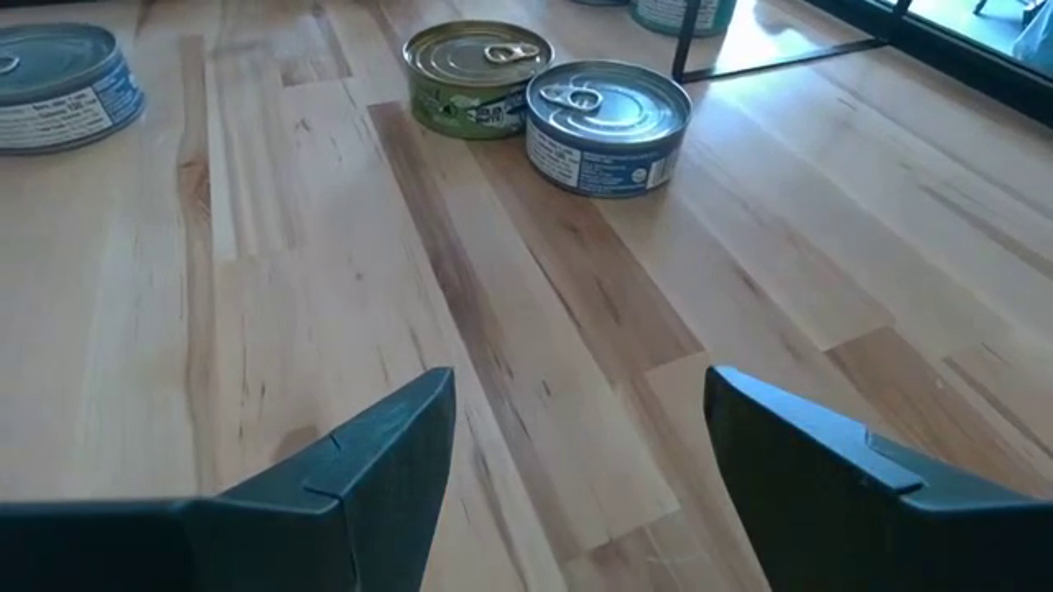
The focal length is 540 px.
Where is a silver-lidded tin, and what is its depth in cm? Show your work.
Position in the image: (609, 107)
Edges: (527, 129), (685, 129)
Apparent size = 685 - 527 = 158 px
Real size ~ 7.8 cm
Distance from the camera = focal length * real size / apparent size = 540 * 7.8 / 158 = 26.7 cm
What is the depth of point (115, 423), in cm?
17.9
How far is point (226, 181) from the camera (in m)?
0.269
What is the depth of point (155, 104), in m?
0.314
